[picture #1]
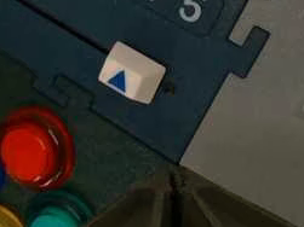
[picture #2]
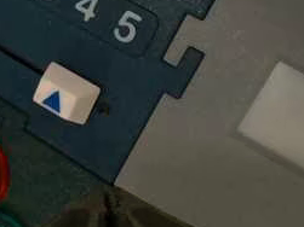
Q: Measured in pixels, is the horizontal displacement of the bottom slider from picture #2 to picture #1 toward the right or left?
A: right
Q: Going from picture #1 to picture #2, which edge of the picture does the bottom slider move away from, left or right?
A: right
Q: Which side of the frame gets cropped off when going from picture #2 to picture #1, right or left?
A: right
